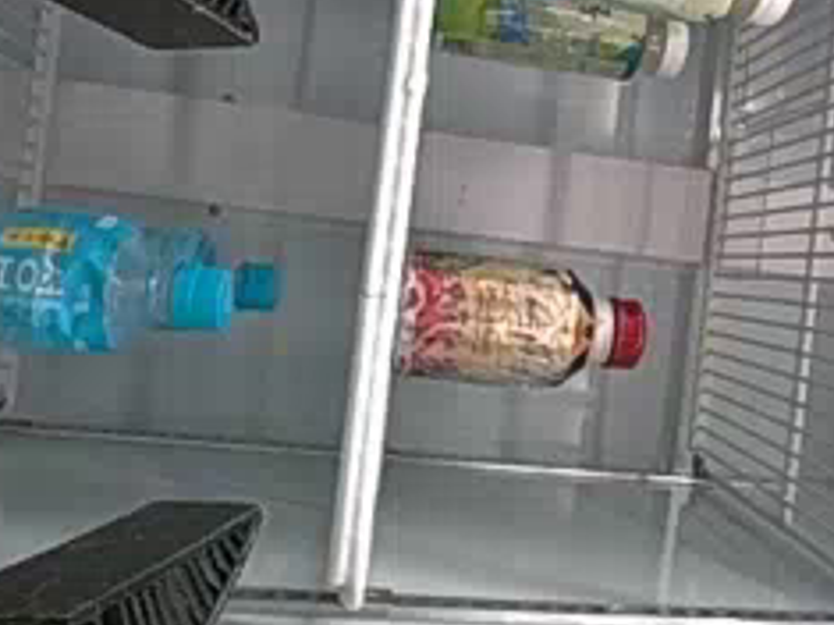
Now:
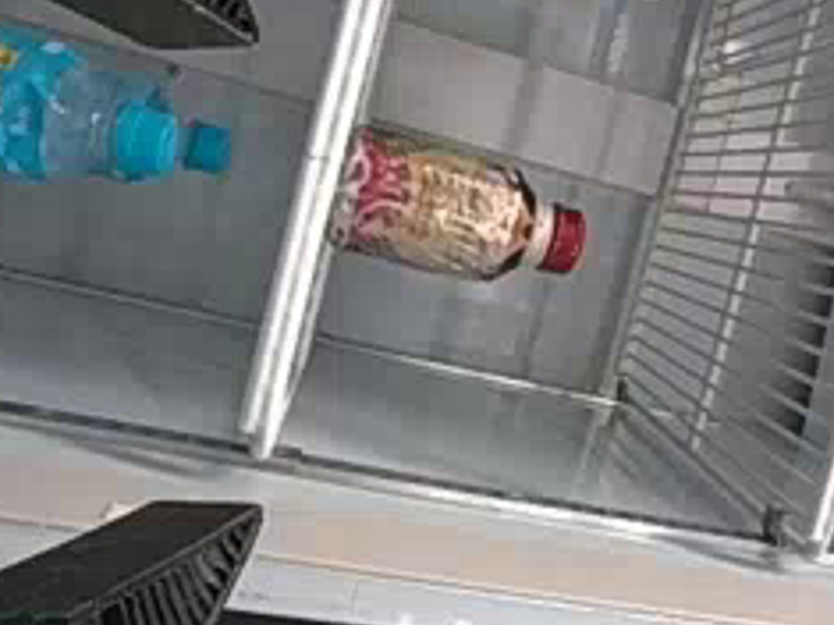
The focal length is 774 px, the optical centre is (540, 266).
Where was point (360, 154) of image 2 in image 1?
[412, 280]
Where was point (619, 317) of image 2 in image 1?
[683, 388]
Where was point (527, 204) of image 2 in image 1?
[584, 304]
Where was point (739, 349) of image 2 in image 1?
[815, 413]
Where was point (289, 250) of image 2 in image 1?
[357, 392]
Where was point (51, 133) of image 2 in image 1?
[112, 304]
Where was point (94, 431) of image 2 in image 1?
hidden
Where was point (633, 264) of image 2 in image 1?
[690, 334]
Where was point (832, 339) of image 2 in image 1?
out of view
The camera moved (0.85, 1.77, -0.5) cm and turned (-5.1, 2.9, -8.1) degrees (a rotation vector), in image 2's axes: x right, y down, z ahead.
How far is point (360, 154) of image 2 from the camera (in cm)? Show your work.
Same point in image 1: (412, 280)
Lens distortion: small
Corrected for the turn = (412, 280) rotated by (5.1, -2.9, 8.1) degrees = (375, 190)
Shift in y = 190 - 154 = 36 px
Pixels from centre = 190 - 266 = -76 px
Depth = (focal length * move down - pixels from centre * move ahead) / shift = (774 * 1.77 - (-76) * (-0.5)) / 36 = (1369.98 - 38) / 36 = 1331.98 / 36 = 37.0 cm
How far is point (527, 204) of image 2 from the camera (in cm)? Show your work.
Same point in image 1: (584, 304)
Lens distortion: small
Corrected for the turn = (584, 304) rotated by (5.1, -2.9, 8.1) degrees = (544, 238)
Shift in y = 238 - 204 = 34 px
Pixels from centre = 238 - 266 = -28 px
Depth = (focal length * move down - pixels from centre * move ahead) / shift = (774 * 1.77 - (-28) * (-0.5)) / 34 = (1369.98 - 14) / 34 = 1355.98 / 34 = 39.9 cm
